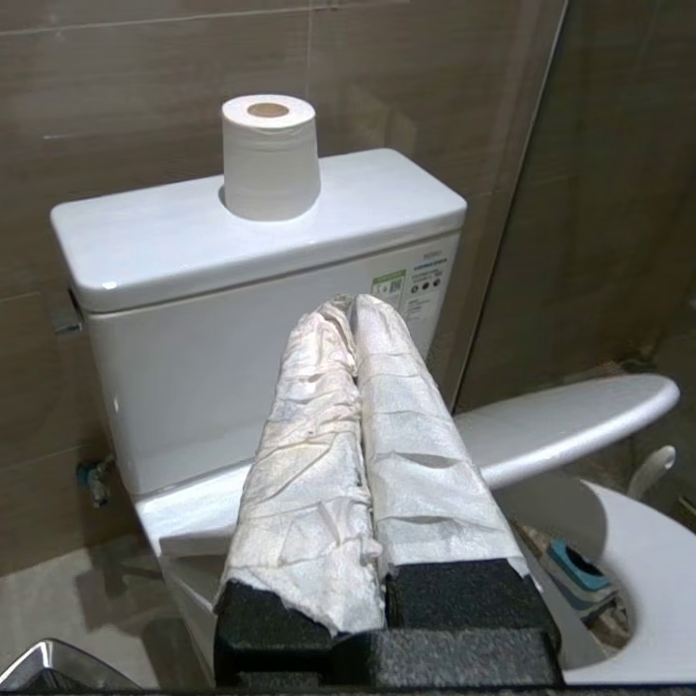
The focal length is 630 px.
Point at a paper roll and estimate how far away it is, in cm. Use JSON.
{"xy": [271, 189], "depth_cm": 61.8}
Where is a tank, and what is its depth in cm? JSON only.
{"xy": [197, 281], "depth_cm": 57.6}
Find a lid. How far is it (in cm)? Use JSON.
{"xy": [159, 247], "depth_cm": 58.6}
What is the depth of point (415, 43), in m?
0.798
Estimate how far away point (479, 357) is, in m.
1.247
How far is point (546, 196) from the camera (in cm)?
104.0
